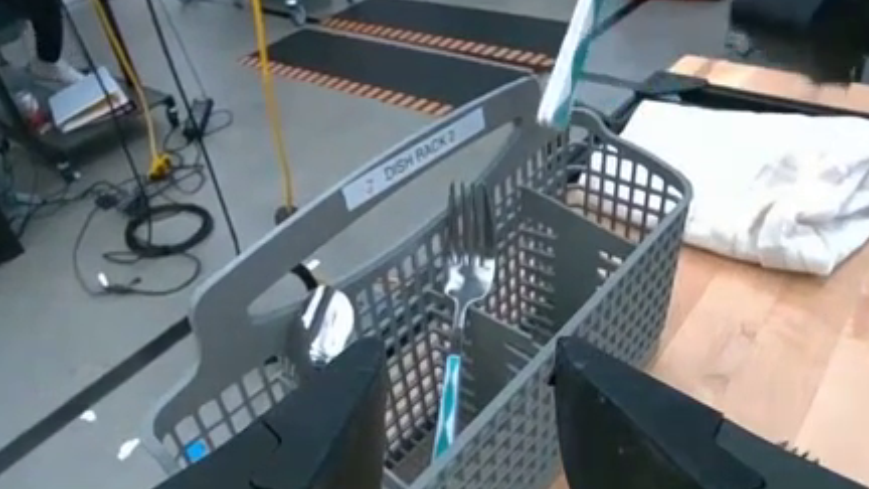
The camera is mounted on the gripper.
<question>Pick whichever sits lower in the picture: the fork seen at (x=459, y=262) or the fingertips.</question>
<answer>The fingertips</answer>
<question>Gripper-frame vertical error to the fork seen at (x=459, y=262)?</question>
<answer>Down: 68 mm</answer>
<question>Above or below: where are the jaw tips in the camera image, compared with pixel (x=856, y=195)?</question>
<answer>Below</answer>
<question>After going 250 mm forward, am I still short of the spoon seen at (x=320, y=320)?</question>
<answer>No</answer>
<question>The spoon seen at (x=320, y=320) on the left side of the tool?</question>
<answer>Yes</answer>
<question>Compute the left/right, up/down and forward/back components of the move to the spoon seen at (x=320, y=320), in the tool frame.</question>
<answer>Left: 54 mm; down: 73 mm; forward: 174 mm</answer>
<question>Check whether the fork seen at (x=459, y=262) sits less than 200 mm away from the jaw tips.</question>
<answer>No</answer>
